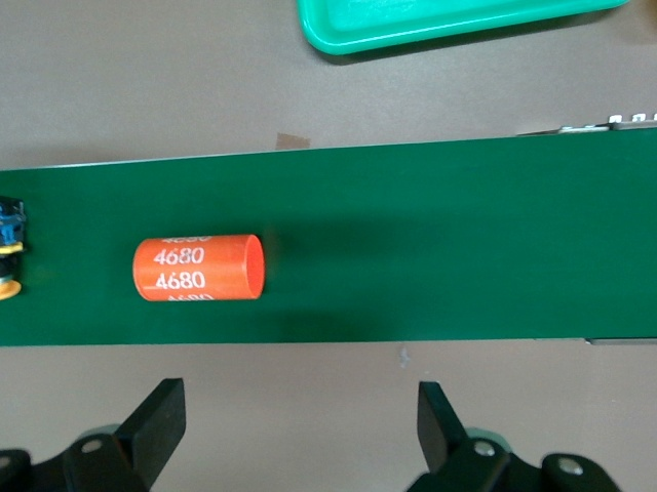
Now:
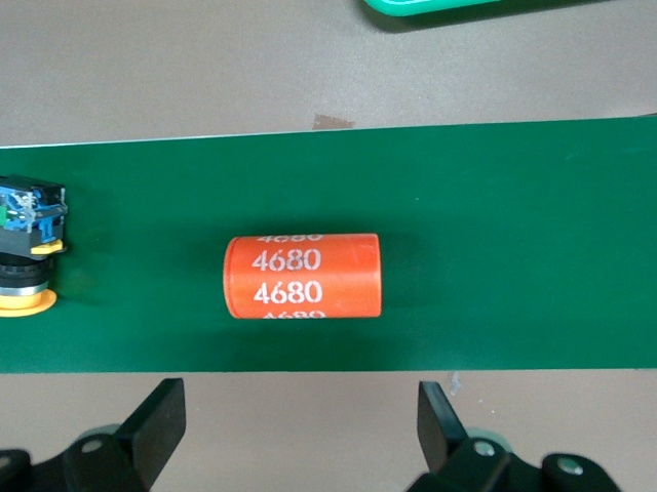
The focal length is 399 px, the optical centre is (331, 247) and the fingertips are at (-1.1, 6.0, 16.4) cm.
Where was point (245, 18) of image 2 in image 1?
[218, 56]
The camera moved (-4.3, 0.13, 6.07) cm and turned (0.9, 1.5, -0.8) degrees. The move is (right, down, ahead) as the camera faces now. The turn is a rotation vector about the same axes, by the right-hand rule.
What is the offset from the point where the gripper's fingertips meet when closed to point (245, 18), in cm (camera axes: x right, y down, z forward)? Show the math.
Same point in image 1: (218, 56)
Lens distortion: small
Without the rotation = (218, 56) rotated by (-0.9, -1.5, 0.8) degrees = (210, 61)
Parallax in y = 61 − 18 = 43 px
Pixels from centre = 61 − 247 = -186 px
Depth = (focal length × move down − pixels from centre × move ahead) / parallax = (399 × 0.13 − (-186) × 6.07) / 43 = (51.87 − (-1129.02)) / 43 = 1180.89 / 43 = 27.5 cm
Right of the camera ≈ -5.9 cm
Down from the camera ≈ -16.0 cm
Offset = (right, down, depth) − fingertips = (-5.9, -16.0, 27.5) − (-1.1, 6.0, 16.4) = (-4.8, -22.0, 11.1) cm
Would the fingertips close on that exact spot? no
